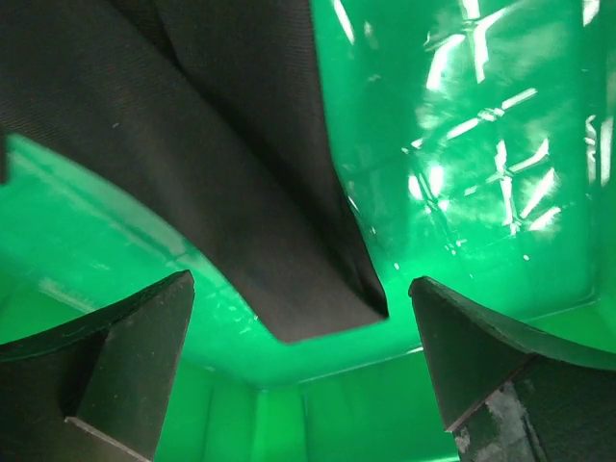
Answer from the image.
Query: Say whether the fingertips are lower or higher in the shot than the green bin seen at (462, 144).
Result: lower
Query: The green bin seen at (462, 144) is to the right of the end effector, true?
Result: yes
